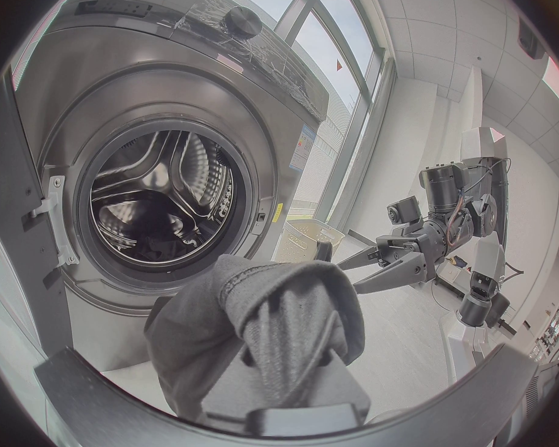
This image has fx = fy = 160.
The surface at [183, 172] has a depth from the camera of 17.5 in.
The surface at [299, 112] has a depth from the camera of 11.7 in.
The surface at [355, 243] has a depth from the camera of 82.4 in.
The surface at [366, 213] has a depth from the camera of 84.4 in.
